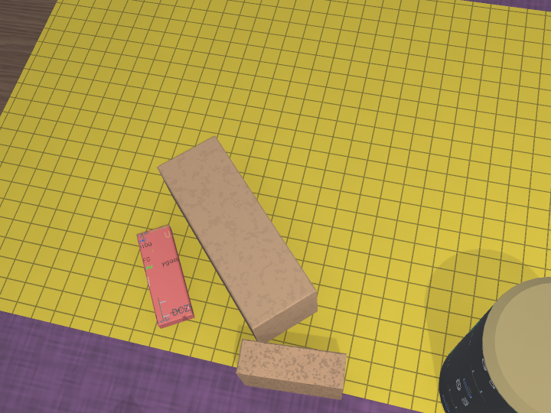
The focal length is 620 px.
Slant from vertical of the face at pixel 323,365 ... 90 degrees
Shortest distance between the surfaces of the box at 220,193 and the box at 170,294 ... 0.01 m
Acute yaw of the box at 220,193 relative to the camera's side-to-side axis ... 59 degrees
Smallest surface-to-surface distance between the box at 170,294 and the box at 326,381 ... 0.04 m
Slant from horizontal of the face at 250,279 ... 0 degrees
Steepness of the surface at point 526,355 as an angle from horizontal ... 0 degrees
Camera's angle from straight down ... 25 degrees
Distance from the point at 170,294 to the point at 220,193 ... 0.07 m
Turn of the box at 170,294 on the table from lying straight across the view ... 72 degrees
